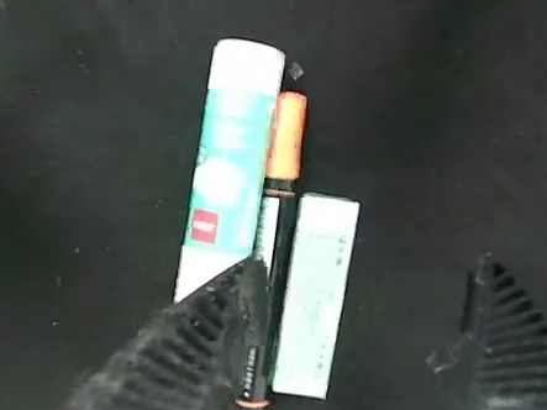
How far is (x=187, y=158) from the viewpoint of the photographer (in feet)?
0.595

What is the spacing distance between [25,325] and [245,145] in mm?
89

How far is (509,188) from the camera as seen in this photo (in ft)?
0.612

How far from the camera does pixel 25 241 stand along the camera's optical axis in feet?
0.589

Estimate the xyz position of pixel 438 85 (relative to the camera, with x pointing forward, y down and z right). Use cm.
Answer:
(18.4, -4.0, 5.5)

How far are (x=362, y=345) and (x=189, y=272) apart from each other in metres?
0.064

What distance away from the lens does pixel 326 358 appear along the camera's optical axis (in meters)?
0.178

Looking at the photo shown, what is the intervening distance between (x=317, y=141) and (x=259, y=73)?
3.1cm

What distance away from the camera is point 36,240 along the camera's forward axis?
180mm

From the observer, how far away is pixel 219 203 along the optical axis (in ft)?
0.546

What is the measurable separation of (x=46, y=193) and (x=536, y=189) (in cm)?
16.1

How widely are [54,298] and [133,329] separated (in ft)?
0.085

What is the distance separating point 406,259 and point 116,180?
0.098 metres

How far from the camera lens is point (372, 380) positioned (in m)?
0.187

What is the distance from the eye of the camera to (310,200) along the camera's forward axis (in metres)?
0.175

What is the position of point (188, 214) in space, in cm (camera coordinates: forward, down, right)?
(18.3, 0.3, -2.8)

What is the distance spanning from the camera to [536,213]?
18.7cm

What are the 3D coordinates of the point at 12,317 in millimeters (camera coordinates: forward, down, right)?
(181, 35, -81)
